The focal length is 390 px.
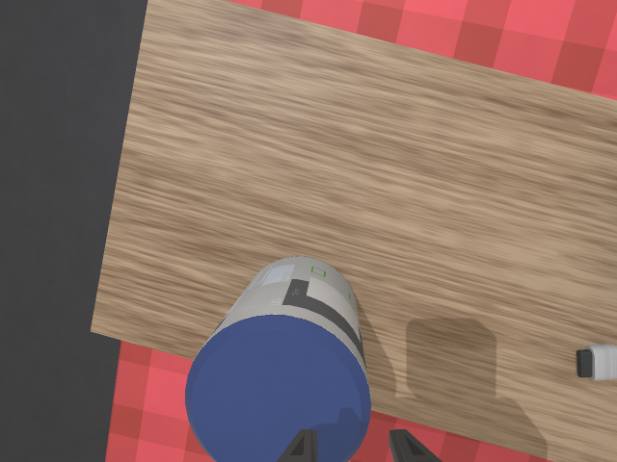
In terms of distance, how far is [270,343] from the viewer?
145mm

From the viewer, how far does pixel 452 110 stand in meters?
0.23

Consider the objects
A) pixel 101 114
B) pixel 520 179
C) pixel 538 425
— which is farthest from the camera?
pixel 101 114

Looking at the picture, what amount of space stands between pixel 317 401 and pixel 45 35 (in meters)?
1.02

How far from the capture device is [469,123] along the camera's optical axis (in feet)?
0.76

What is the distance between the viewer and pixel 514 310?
24.8cm

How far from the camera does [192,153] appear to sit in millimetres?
246

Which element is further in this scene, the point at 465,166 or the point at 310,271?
the point at 465,166

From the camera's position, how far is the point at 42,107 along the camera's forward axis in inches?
34.08

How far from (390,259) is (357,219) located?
0.03m

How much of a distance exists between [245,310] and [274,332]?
2.1cm

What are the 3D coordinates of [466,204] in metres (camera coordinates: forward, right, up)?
(0.239, 0.097, 0.016)

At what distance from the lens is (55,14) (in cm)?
83.2

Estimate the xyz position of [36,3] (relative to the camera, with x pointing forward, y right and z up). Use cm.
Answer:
(83.1, -58.4, 48.9)

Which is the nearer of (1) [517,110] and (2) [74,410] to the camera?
(1) [517,110]

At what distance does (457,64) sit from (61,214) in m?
0.95

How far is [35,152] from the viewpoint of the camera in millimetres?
883
